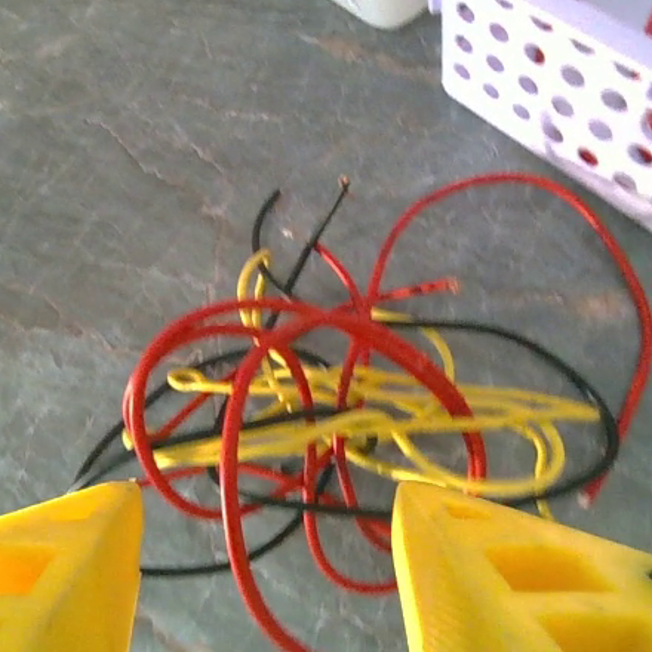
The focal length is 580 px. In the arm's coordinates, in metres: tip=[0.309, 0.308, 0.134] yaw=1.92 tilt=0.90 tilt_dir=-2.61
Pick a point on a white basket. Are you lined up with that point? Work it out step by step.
White basket: pixel (568, 77)
Going straight down, the gripper lands at: (348, 533)
Gap right in the image ≈ 0.085 m
Gap up in the image ≈ 0.131 m
Image right, in the arm's axes = (cos(yaw), sin(yaw)) = (cos(1.92), sin(1.92)) = (-0.342, 0.940)
Image up, in the arm's axes = (-sin(yaw), cos(yaw)) = (-0.940, -0.342)
Move = gap right × image right + gap up × image up = 0.085 × (-0.342, 0.940) + 0.131 × (-0.940, -0.342) = (-0.152, 0.035) m
Goal = tip + move = (0.309, 0.308) + (-0.152, 0.035) = (0.157, 0.343) m
Length of the move = √((-0.152)² + 0.035²) = 0.156 m
Lined up (within 0.02 m)? 0.156 ≥ 0.02, so no
